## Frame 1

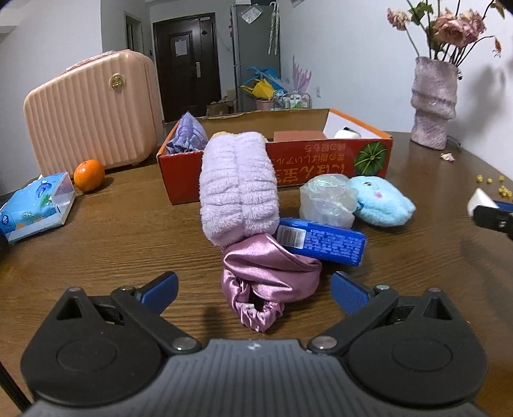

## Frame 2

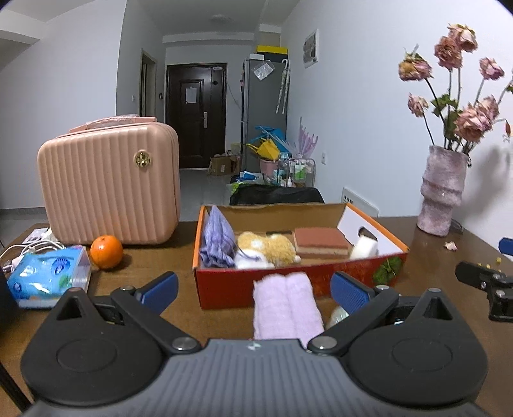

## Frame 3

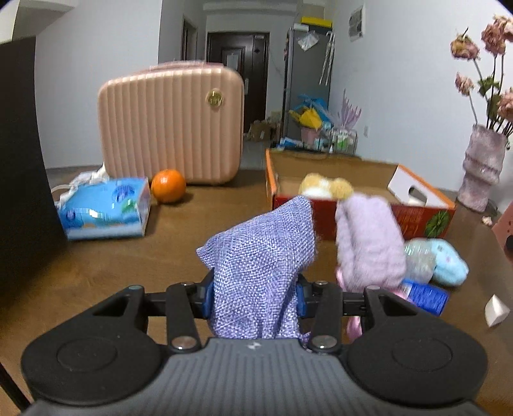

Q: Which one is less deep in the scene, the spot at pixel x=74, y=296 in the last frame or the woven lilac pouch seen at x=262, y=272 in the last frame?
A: The woven lilac pouch seen at x=262, y=272 in the last frame.
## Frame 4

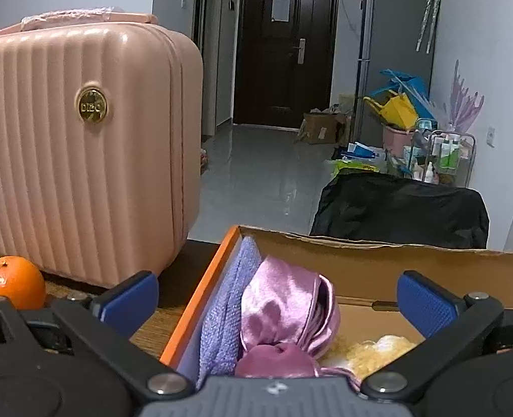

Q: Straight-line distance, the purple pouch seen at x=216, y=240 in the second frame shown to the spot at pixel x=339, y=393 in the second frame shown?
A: 11.9 inches.
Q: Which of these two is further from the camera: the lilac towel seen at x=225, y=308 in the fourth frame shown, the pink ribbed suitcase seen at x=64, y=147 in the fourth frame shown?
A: The pink ribbed suitcase.
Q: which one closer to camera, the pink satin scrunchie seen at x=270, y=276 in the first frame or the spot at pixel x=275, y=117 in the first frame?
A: The pink satin scrunchie seen at x=270, y=276 in the first frame.
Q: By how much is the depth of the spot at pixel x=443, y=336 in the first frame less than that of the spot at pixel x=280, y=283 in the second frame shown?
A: 6.2 inches.
